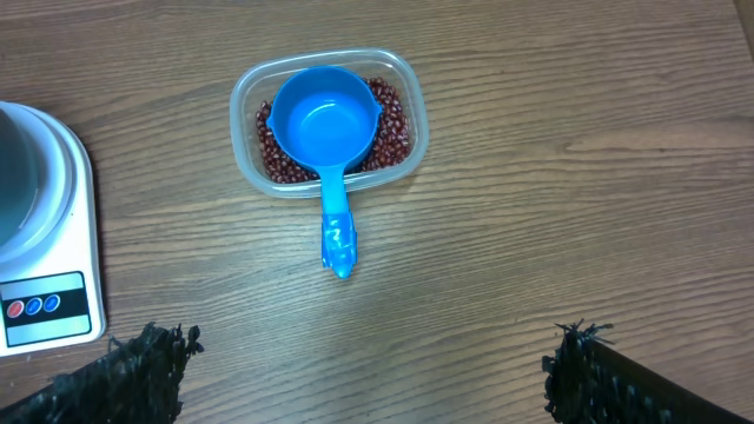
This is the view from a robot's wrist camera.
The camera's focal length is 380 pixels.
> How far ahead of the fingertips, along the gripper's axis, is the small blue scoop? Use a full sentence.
The approach depth from the fingertips to the small blue scoop is about 28.6 centimeters.
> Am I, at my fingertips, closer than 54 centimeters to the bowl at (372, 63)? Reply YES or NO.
YES
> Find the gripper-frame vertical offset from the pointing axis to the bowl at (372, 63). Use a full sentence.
The gripper's vertical error to the bowl at (372, 63), expressed in its own frame, is 5.0 centimeters up.
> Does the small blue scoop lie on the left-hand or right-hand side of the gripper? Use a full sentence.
The small blue scoop lies to the gripper's left.
